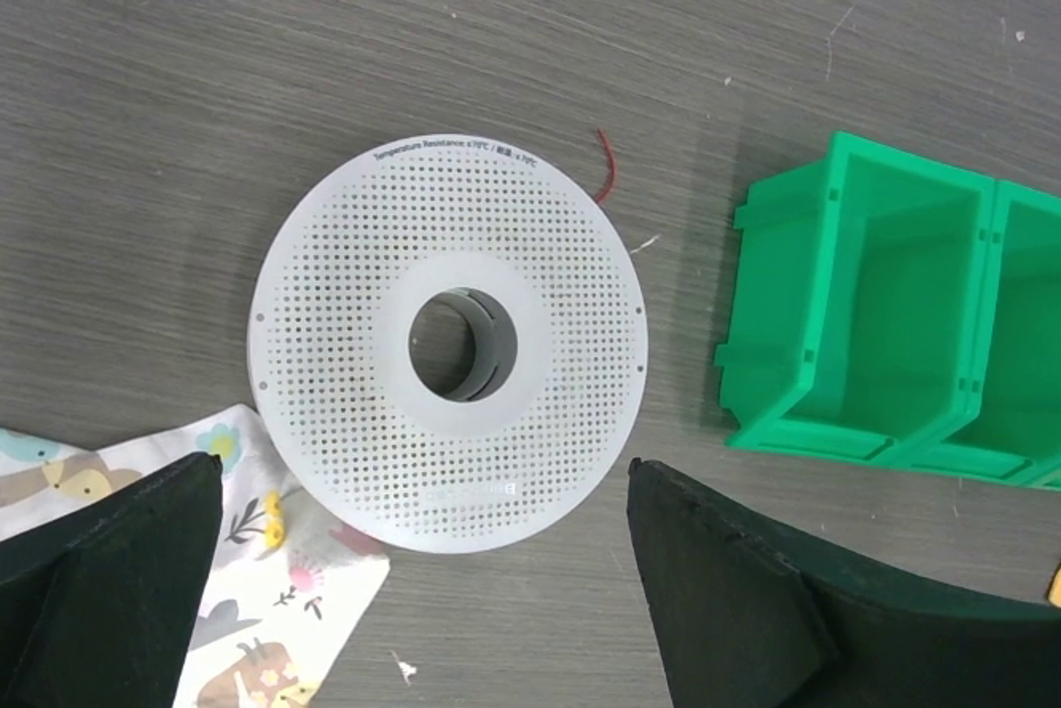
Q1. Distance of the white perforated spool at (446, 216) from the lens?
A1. 32.2 centimetres

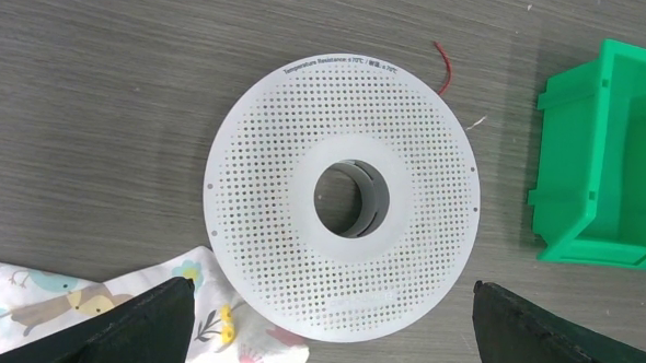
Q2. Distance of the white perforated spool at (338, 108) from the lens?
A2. 32.0 centimetres

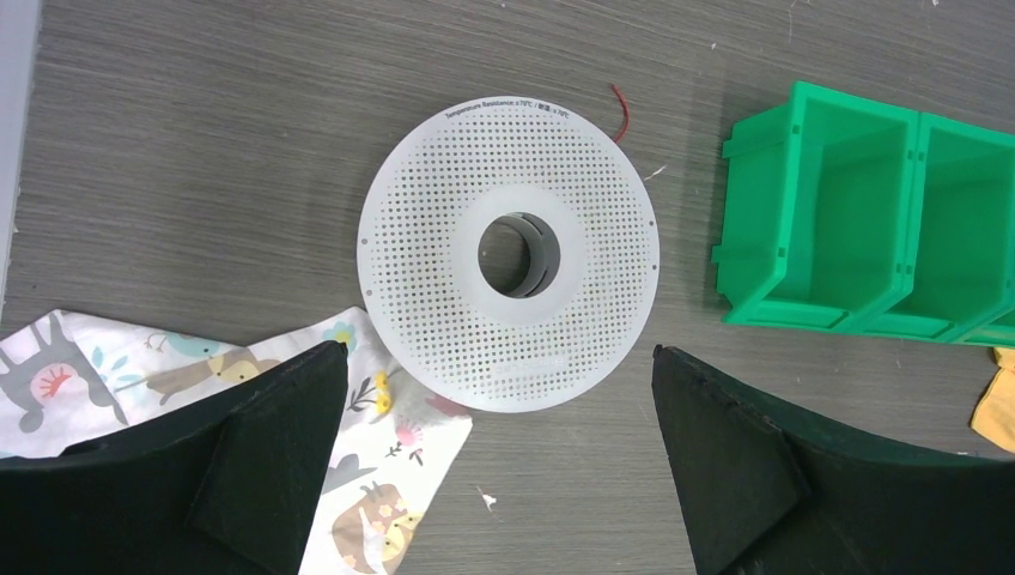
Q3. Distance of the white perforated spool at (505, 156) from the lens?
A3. 32.1 centimetres

